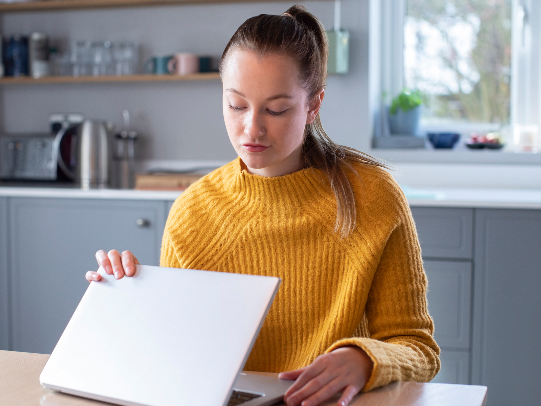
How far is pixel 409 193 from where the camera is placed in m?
2.51

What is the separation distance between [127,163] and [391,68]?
1.30 m

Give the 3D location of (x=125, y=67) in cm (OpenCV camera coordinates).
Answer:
(-66, -62, 296)

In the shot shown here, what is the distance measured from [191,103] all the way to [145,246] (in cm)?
81

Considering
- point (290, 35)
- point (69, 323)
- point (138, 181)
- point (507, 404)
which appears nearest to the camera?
point (69, 323)

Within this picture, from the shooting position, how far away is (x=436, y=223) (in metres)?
2.27

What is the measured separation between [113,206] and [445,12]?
1.71 meters

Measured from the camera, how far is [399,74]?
304 cm

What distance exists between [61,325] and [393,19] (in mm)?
1990

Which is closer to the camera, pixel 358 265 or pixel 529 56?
pixel 358 265

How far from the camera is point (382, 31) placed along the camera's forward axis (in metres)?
3.02

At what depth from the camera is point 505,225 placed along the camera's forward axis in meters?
2.22

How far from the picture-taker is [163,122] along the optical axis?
3.05 metres

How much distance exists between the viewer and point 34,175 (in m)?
2.87

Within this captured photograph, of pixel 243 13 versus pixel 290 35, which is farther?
pixel 243 13

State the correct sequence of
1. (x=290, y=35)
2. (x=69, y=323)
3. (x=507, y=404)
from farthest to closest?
1. (x=507, y=404)
2. (x=290, y=35)
3. (x=69, y=323)

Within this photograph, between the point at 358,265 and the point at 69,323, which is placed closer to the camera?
the point at 69,323

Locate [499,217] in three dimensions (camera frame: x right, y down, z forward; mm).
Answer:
(775, 49, 2221)

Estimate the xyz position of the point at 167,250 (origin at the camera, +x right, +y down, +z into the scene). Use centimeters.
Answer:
(-19, 9, 121)

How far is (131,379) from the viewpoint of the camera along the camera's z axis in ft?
2.39

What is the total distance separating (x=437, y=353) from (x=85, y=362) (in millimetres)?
537

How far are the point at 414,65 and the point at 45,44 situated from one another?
173 centimetres

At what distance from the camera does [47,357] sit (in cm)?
94
